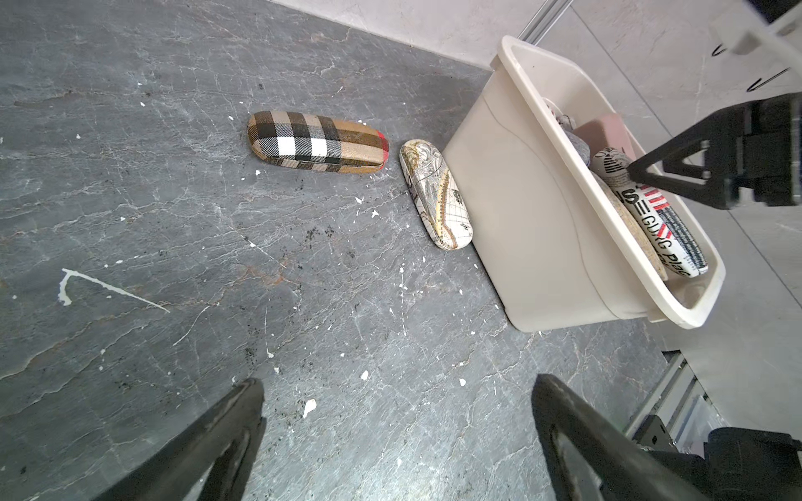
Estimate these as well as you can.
For the fingertips to be even with the plaid case at pixel x=293, y=140, the arm must advance 9.3 in.
In the gripper frame, the plaid case at pixel x=293, y=140's up/down displacement from the approach line is 1.7 in up.
